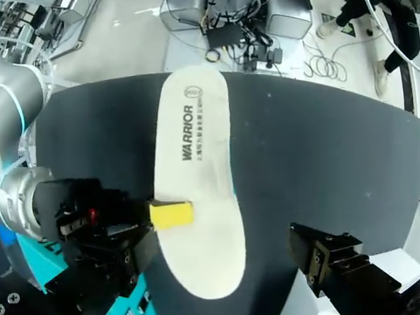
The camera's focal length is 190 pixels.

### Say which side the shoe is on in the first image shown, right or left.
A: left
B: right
B: right

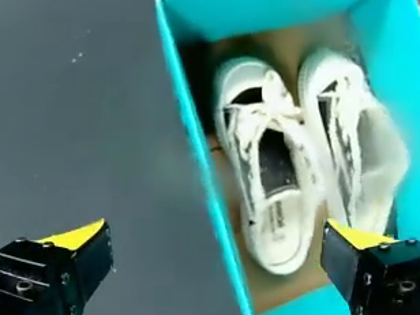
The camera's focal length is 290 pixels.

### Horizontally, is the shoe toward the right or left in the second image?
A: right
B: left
A: right

